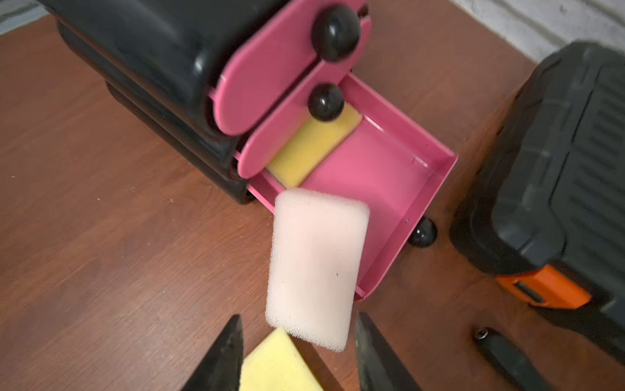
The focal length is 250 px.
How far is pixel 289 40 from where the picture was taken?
0.14 m

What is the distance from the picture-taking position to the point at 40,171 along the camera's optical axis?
0.26 meters

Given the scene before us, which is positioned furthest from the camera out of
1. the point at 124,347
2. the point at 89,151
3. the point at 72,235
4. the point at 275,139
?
the point at 89,151

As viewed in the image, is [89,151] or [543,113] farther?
[89,151]

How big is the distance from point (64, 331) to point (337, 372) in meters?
0.25

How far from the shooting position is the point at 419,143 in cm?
27.8

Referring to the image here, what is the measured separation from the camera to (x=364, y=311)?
0.25 metres

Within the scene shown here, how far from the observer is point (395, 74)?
0.35 meters

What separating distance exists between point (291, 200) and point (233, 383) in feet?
0.38

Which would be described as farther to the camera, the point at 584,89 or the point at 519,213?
the point at 584,89

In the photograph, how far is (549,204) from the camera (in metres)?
0.21

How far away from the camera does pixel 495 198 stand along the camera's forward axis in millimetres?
220

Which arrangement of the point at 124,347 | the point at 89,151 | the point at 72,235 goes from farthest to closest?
the point at 89,151 > the point at 72,235 > the point at 124,347

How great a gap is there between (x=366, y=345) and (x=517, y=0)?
0.48 meters

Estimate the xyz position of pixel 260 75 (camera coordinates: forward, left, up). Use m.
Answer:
(0.135, 0.029, 0.062)

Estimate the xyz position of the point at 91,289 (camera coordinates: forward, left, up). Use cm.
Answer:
(22.8, 21.3, -8.5)

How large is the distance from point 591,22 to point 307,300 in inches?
18.38

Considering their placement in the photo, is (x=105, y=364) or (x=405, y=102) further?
(x=405, y=102)

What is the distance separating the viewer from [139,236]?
248mm

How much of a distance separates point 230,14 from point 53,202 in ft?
0.95

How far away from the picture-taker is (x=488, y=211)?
217 millimetres

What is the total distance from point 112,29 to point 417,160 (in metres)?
0.29

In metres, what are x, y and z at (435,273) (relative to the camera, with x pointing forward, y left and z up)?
(0.264, -0.126, -0.075)
